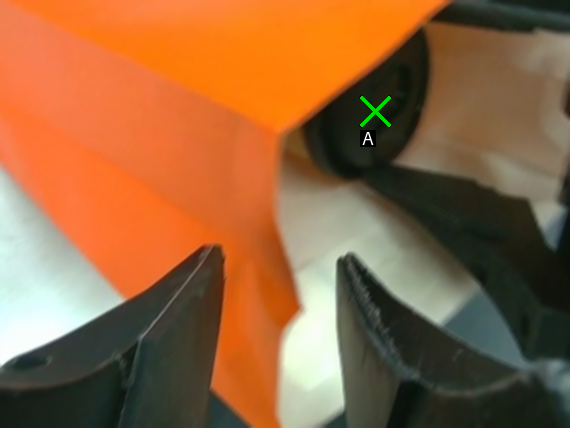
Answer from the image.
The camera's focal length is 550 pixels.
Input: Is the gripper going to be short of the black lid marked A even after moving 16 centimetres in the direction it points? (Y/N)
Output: N
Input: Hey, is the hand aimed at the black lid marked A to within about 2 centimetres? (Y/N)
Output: N
